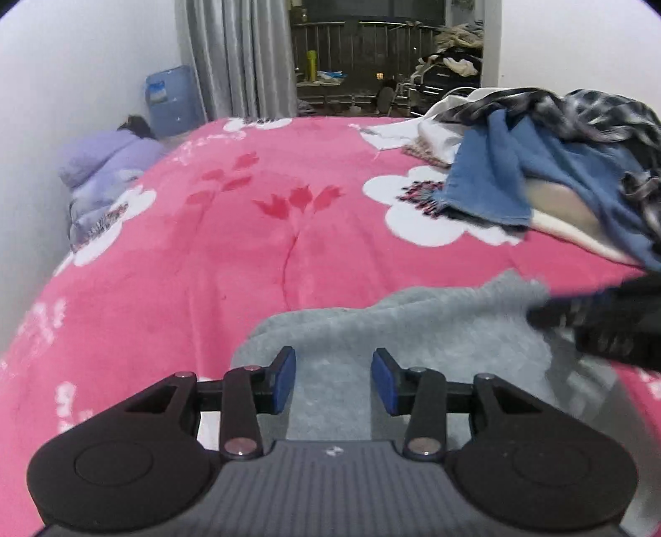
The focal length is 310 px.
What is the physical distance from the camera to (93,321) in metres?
0.24

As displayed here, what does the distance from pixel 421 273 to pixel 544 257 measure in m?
0.16

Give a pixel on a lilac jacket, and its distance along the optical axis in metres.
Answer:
(105, 164), 0.705 metres

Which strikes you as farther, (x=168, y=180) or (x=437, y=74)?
(x=437, y=74)

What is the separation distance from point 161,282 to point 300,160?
1.121 feet

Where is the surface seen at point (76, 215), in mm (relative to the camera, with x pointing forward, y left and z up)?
(668, 748, 163)

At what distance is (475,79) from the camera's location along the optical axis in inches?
64.01

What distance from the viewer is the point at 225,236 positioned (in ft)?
1.14

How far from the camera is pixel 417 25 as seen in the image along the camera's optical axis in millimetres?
2205

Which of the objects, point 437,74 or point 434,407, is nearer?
point 434,407

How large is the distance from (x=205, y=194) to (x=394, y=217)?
28.8cm

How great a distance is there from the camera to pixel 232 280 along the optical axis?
0.940 feet

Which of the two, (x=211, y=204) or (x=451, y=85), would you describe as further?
(x=451, y=85)

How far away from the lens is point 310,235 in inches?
13.40

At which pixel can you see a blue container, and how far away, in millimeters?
(174, 101), 1299 millimeters

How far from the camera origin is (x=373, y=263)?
298 millimetres

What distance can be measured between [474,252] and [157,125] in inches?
66.18

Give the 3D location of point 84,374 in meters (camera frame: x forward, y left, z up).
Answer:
(0.196, 0.221, -0.092)

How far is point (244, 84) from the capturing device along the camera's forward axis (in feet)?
4.88

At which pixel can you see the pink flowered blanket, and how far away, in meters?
[206,247], 0.331 meters

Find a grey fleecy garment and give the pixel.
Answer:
[414,327]
